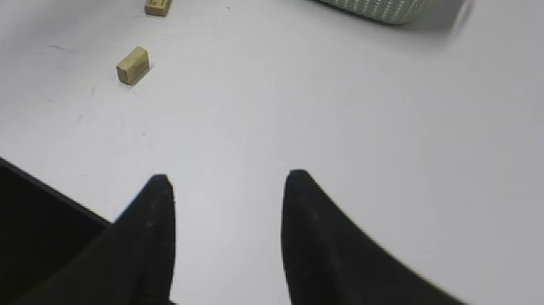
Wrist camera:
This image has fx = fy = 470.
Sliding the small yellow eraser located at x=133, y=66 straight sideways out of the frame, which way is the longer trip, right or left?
right
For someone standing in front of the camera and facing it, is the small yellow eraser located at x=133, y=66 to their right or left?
right
